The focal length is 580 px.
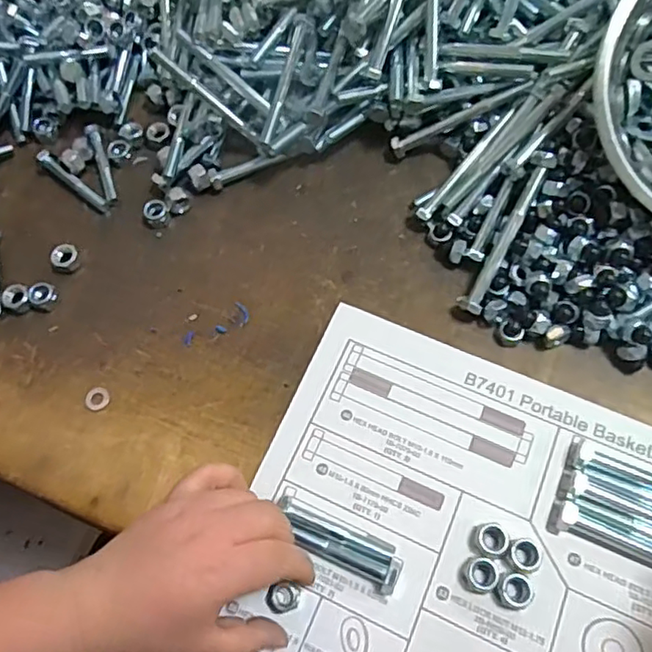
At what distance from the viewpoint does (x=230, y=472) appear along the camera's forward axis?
0.33 meters

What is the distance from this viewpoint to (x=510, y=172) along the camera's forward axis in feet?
1.31

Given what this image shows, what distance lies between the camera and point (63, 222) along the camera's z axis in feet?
1.45

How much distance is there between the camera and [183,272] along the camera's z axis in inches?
16.52

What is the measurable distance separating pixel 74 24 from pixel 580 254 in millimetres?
424

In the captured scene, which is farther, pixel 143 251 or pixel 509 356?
pixel 143 251

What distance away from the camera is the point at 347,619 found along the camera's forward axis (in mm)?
318

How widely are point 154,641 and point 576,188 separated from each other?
366 millimetres

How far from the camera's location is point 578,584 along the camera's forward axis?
1.052ft

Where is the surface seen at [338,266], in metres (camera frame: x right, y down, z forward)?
(0.009, -0.043, 0.415)

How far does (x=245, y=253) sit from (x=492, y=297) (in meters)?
0.18

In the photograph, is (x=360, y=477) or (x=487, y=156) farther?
(x=487, y=156)

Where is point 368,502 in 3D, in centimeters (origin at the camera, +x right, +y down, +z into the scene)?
(2.6, 10.5, 34.4)

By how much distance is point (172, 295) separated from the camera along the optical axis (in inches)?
16.17

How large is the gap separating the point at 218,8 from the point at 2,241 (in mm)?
243

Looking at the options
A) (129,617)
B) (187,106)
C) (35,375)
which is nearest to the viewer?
(129,617)

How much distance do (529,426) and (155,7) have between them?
44.3cm

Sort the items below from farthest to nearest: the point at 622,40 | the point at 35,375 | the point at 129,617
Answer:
1. the point at 35,375
2. the point at 622,40
3. the point at 129,617

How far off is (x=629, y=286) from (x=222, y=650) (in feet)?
1.05

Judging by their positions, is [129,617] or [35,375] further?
[35,375]

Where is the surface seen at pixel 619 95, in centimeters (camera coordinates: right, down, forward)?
(18.3, -14.4, 35.9)

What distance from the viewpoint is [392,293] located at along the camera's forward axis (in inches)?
15.94

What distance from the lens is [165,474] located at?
0.36m
